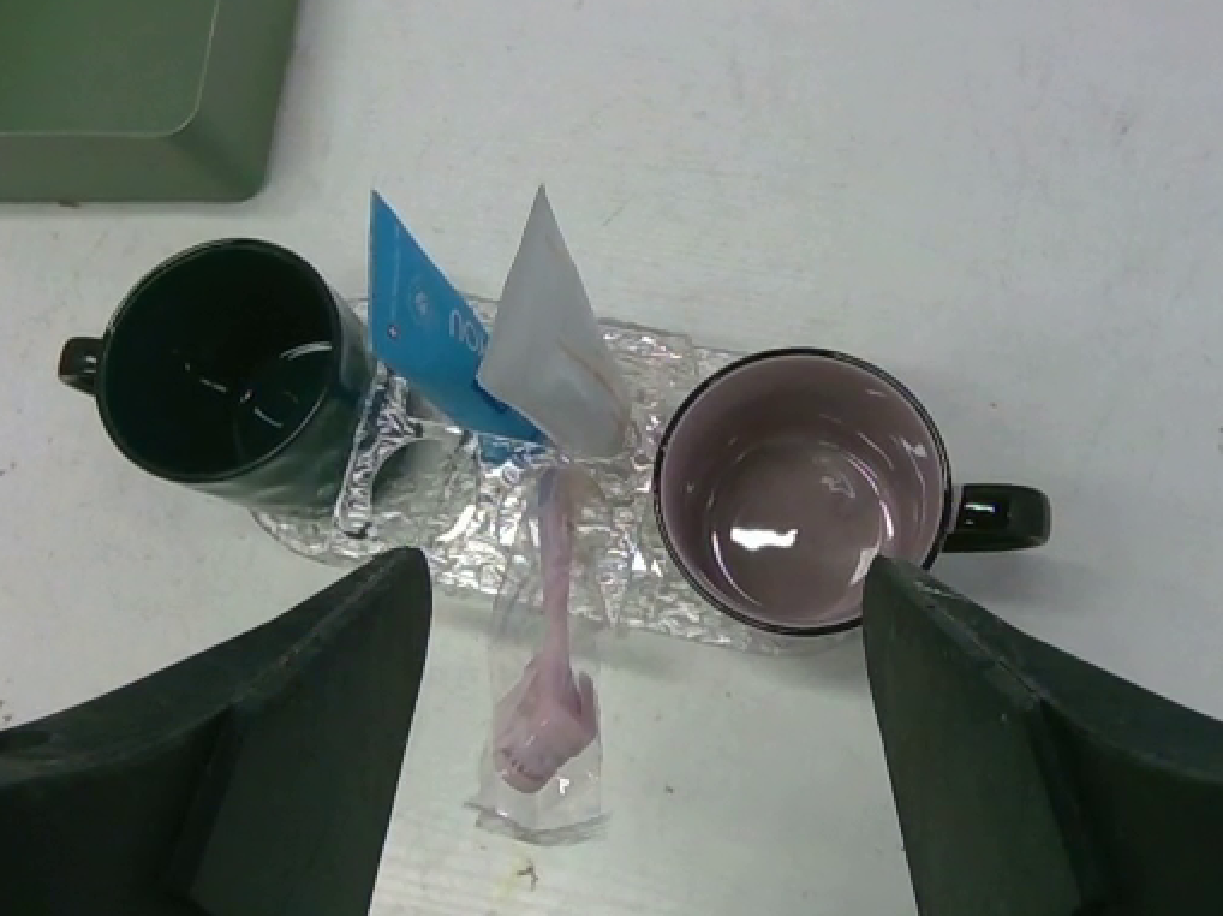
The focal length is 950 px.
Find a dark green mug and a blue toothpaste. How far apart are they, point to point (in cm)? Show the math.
Dark green mug: at (224, 373), depth ≈ 38.1 cm
Blue toothpaste: at (428, 332), depth ≈ 26.3 cm
Difference across the image ≈ 11.2 cm
Depth difference = 38.1 - 26.3 = 11.8 cm
Straight-line distance = √(difference across the image² + depth difference²) = √(11.2² + 11.8²) = 16.3 cm
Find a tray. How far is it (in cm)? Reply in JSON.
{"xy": [97, 27], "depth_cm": 47.1}
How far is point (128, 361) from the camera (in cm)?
33.1
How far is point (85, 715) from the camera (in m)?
0.083
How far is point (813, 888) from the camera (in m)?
0.338
